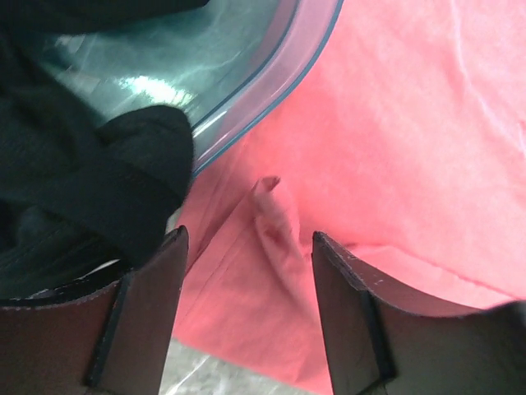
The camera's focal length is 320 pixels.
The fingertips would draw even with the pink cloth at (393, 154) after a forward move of 8.2 cm.
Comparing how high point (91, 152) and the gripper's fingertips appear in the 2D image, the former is higher.
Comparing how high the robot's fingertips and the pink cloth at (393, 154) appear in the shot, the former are lower.
